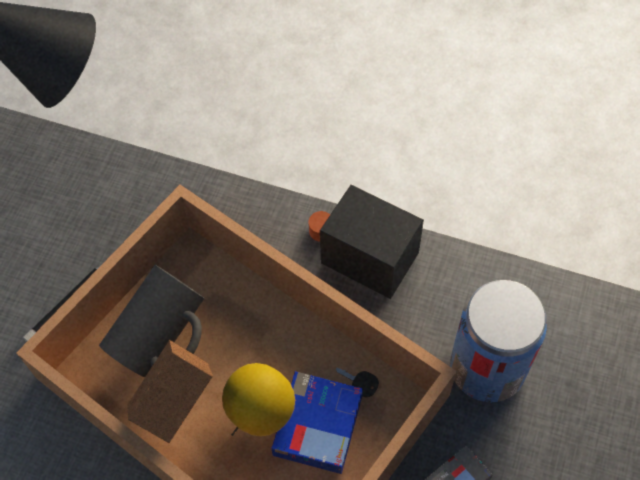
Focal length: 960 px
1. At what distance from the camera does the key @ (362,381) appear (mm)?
1058mm
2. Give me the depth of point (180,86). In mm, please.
2123mm
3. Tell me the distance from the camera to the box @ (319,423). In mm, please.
1010mm
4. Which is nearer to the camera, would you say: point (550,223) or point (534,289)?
point (534,289)
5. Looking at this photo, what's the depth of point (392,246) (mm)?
1053mm
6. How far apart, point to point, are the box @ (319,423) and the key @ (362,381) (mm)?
77mm
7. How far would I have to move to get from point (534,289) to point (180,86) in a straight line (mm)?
1219mm
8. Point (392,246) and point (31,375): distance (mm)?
429mm
